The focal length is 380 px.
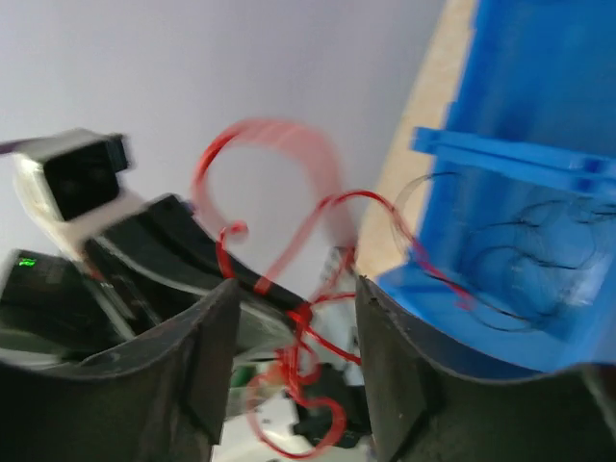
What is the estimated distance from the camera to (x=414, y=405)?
2.78 inches

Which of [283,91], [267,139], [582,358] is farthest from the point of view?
[267,139]

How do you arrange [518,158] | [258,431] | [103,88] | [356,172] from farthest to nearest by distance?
1. [356,172]
2. [103,88]
3. [258,431]
4. [518,158]

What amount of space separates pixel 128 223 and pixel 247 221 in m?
0.442

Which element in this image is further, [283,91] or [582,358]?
[283,91]

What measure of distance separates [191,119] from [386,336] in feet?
1.662

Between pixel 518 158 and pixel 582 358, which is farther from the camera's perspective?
pixel 518 158

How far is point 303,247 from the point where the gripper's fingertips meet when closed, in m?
0.567

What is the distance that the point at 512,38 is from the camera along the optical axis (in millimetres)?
361

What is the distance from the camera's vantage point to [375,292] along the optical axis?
12.5 centimetres

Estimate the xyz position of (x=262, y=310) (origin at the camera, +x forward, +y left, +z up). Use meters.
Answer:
(0.171, 0.021, -0.035)

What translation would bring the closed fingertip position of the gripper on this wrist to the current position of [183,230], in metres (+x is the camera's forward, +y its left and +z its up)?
(0.067, 0.068, 0.022)

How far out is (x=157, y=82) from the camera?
19.28 inches

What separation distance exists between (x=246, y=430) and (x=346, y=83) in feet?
1.601

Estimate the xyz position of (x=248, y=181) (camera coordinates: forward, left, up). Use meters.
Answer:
(0.605, 0.095, 0.085)

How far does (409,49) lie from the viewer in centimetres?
54.5

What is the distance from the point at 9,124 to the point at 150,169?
0.570ft

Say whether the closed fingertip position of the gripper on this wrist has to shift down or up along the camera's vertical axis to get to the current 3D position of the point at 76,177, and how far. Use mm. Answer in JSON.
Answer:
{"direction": "up", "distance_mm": 52}

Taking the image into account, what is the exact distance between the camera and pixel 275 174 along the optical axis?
2.005 feet

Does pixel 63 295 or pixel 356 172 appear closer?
pixel 63 295

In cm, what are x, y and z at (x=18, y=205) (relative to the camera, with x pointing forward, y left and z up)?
(53.5, 41.5, 4.1)

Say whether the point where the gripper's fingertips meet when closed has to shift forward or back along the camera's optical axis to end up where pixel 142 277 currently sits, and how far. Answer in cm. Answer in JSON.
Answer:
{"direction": "forward", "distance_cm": 5.6}

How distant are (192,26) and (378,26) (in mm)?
250

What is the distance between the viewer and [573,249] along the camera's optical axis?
30.8cm

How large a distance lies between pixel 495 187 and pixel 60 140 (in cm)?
37.4

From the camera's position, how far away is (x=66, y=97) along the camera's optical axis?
473 mm

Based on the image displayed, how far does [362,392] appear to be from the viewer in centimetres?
49.1
